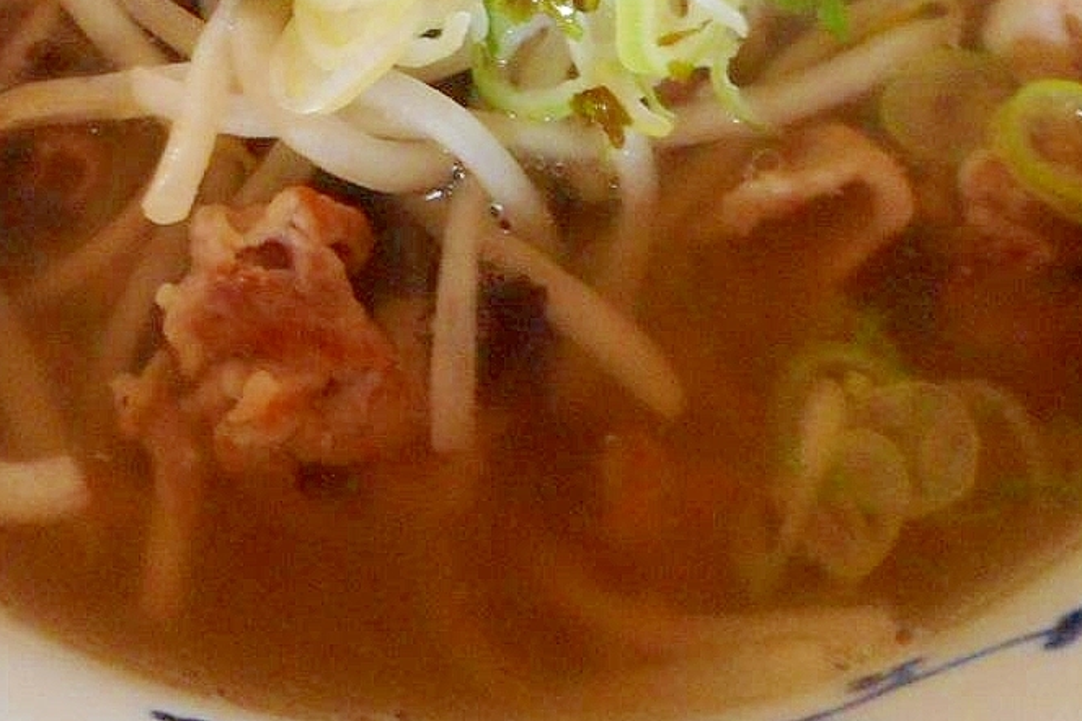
Q1. How wide must the gripper open to fit around the chunk of meat seen at [276, 345]?
A1. 24 mm

Q2. Report the point-to-point distance between the sliced green onion seen at [1079, 155] and the chunk of meat seen at [276, 345].
A. 75 mm
B. 119 mm
A2. A.

